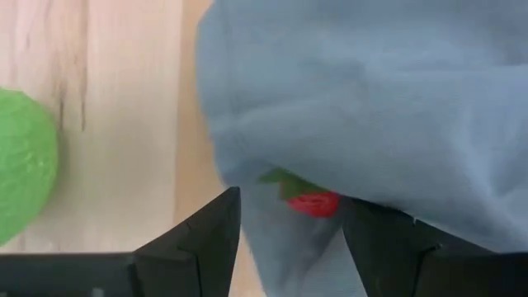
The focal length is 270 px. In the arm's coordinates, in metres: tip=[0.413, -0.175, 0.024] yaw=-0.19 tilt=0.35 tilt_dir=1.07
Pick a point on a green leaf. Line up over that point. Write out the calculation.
Green leaf: pixel (289, 181)
Going straight down, the gripper lands at: (285, 191)
Error right in the picture ≈ 0.001 m
Error up in the picture ≈ 0.004 m
Picture right, in the arm's axes = (cos(yaw), sin(yaw)) = (cos(-0.19), sin(-0.19)) = (0.982, -0.189)
Picture up, in the arm's axes = (-sin(yaw), cos(yaw)) = (0.189, 0.982)
Move = error right × picture right + error up × picture up = 0.001 × (0.982, -0.189) + 0.004 × (0.189, 0.982) = (0.002, 0.004) m
Goal = tip + move = (0.413, -0.175) + (0.002, 0.004) = (0.415, -0.171) m
Distance to move = √(0.002² + 0.004²) = 0.004 m
Lined up before the move (within 0.02 m)? 0.004 < 0.02, so yes
